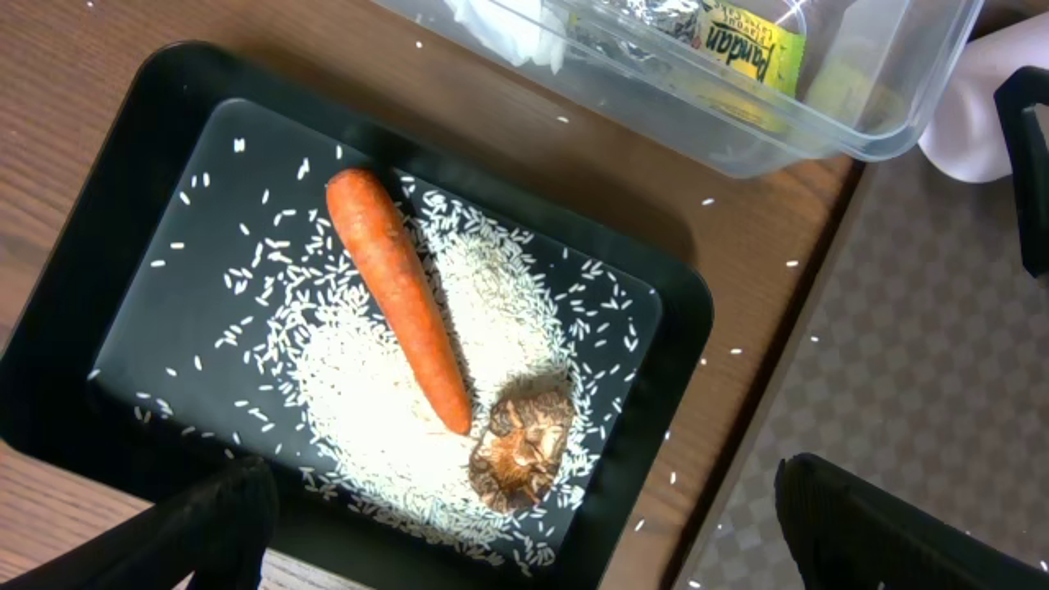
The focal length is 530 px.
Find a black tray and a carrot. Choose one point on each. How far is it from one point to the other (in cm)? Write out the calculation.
Black tray: pixel (68, 423), depth ≈ 24.2 cm
Carrot: pixel (363, 210), depth ≈ 23.8 cm
Gap across the image ≈ 16.8 cm
Depth gap = 24.2 - 23.8 = 0.4 cm
Straight-line distance = √(gap across the image² + depth gap²) = √(16.8² + 0.4²) = 16.8 cm
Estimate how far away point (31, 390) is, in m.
0.23
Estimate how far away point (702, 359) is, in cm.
28.4
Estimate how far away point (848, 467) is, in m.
0.29
